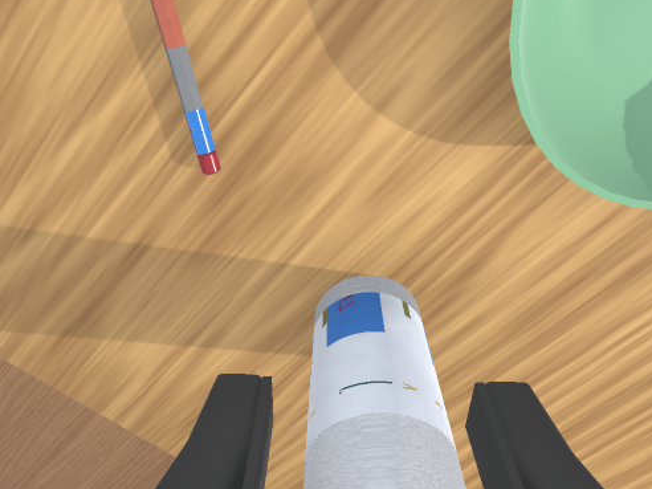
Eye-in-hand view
Q: Depth reading at the pencil near 176,51?
A: 181 millimetres
Q: Which object lies further away from the lens, the bottle near 378,430 or the bowl near 634,57?
A: the bowl
Q: How far does the camera sit from the spot at 51,114?
A: 201 millimetres
Q: Could you estimate how far the spot at 375,317 is from the camera?
A: 205 millimetres
Q: How far from the camera would you say the spot at 383,32 is?
A: 184 millimetres
Q: Which has the larger depth value, the spot at 290,456 or the spot at 650,196?
A: the spot at 290,456
Q: Along the viewing direction, how far away is the spot at 179,7?
A: 181 millimetres
Q: i need the depth for the spot at 473,149
A: 205 millimetres
